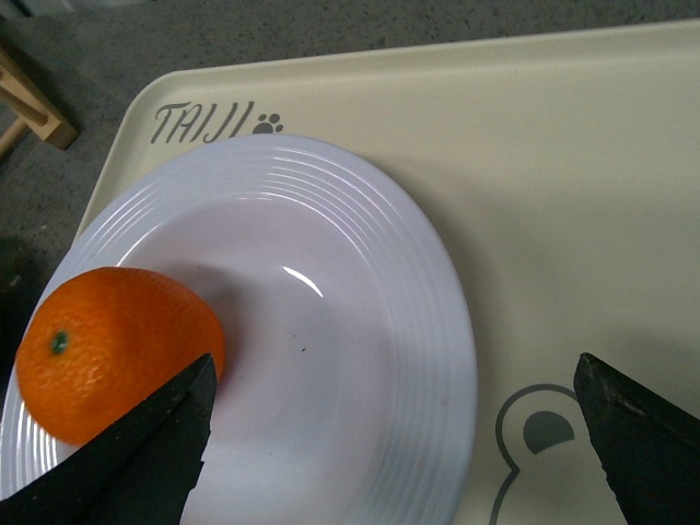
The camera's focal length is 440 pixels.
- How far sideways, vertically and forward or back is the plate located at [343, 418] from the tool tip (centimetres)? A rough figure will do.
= left 1, down 6, forward 4
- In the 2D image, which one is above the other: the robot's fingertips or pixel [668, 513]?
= the robot's fingertips
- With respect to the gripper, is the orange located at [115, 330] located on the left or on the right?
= left
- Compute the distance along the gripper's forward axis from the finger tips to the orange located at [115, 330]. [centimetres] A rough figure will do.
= 4
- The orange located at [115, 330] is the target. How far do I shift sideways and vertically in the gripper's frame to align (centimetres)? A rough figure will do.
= left 9, down 2
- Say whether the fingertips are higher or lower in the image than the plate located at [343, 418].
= higher
